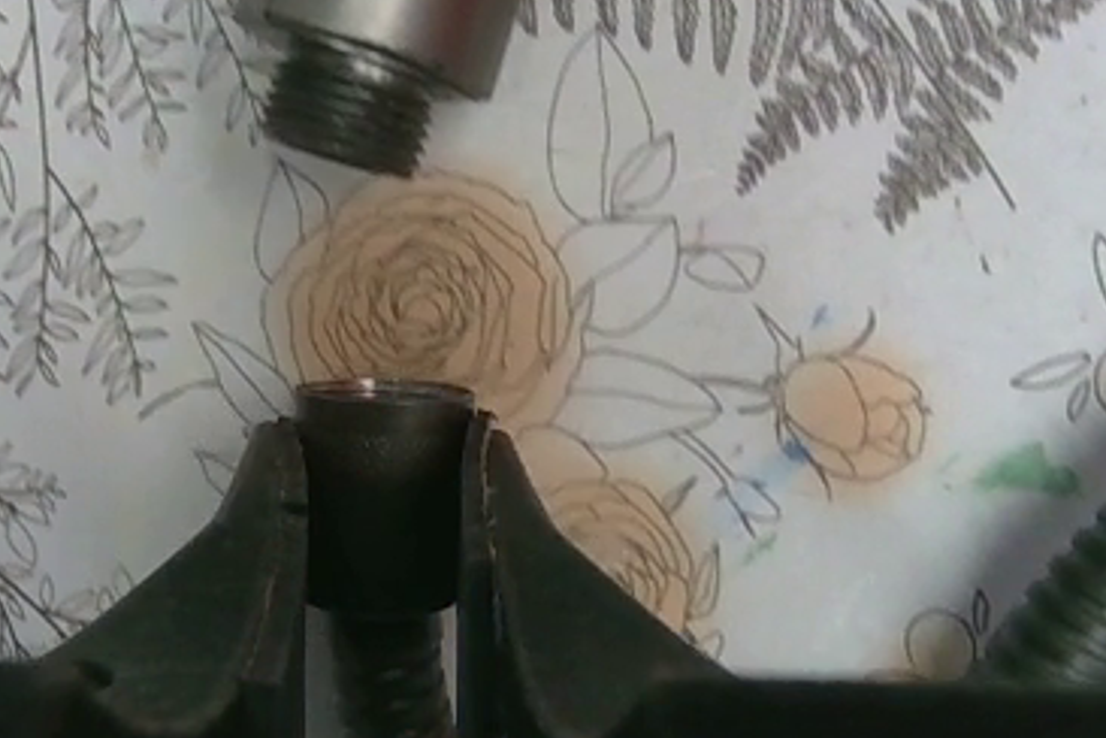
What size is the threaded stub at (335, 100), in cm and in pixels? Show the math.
Actual size ≈ 1.8 cm
Edges: (273, 81), (426, 128)
Apparent size = √((426 - 273)² + (128 - 81)²) = 160 px
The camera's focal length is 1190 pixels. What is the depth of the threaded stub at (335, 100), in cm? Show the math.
Distance from the camera = focal length × actual size / apparent size = 1190 × 1.8 / 160 = 13.4 cm
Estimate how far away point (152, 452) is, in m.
0.162
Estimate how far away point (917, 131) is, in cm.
15.4
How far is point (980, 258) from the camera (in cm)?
15.3
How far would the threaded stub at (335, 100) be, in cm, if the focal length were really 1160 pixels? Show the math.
Distance from the camera = focal length × actual size / apparent size = 1160 × 1.8 / 160 = 13.1 cm
